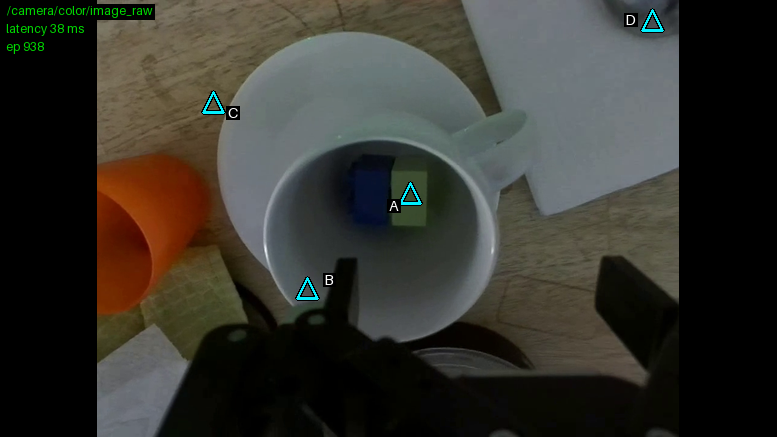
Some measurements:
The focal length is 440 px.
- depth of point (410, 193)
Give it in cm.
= 23.7
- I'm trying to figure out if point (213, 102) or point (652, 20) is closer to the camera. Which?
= point (652, 20)
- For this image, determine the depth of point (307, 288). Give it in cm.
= 19.8
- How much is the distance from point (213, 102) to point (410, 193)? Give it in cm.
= 13.8
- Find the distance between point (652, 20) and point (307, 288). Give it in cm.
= 21.5
